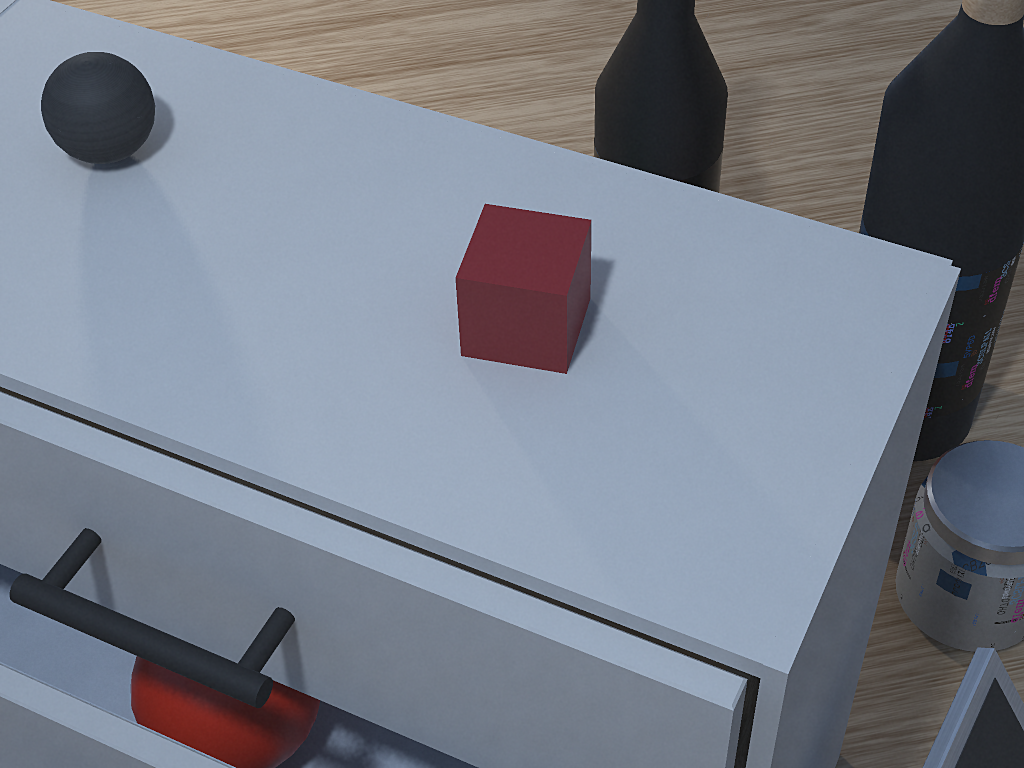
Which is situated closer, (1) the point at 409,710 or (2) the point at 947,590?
(1) the point at 409,710

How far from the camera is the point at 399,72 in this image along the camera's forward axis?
1.248 metres

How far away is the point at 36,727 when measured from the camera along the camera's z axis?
24.62 inches

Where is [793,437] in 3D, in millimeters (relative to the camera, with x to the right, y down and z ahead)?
(93, 18, 532)

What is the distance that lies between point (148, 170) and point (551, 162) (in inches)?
6.21

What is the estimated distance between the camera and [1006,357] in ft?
3.385

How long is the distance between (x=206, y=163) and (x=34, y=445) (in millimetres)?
139

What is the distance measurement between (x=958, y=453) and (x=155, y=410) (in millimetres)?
475

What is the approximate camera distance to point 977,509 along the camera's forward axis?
83.2 cm

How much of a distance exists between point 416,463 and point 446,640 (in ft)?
0.191

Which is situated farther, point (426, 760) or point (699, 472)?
point (426, 760)

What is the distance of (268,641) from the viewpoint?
553mm

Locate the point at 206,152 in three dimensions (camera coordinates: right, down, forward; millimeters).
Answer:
(-121, -92, 639)

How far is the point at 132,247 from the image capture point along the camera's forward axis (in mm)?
602

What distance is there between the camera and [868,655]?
886 millimetres

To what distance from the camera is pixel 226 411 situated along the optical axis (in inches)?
21.51

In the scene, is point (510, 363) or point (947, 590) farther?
point (947, 590)
